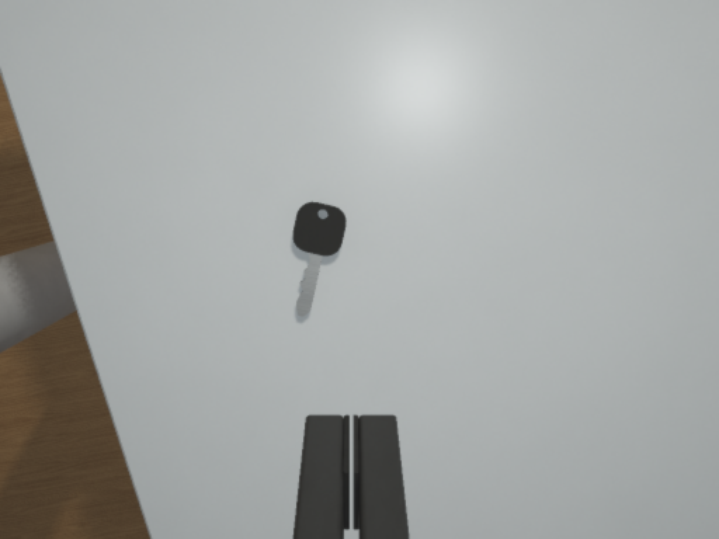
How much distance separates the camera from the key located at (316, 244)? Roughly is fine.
212 mm

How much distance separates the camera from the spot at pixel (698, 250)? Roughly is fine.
216 mm

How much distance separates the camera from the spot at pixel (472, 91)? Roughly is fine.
203 mm

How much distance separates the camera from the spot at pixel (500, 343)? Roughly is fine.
225 mm

